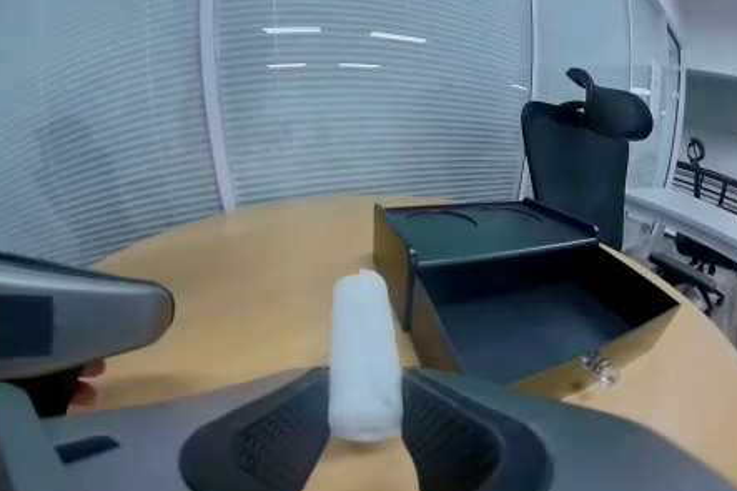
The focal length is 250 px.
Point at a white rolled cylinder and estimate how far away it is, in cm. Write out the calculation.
Position in the image: (366, 355)
Endpoints: (330, 356), (398, 356)
Apparent size = 398 − 330 = 68 px
Actual size ≈ 3.3 cm
Distance from the camera = focal length × actual size ÷ apparent size = 250 × 3.3 ÷ 68 = 12.1 cm
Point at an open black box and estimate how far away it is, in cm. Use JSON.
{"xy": [533, 295], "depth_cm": 23.9}
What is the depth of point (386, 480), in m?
0.112
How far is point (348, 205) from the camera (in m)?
0.581
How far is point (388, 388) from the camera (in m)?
0.102
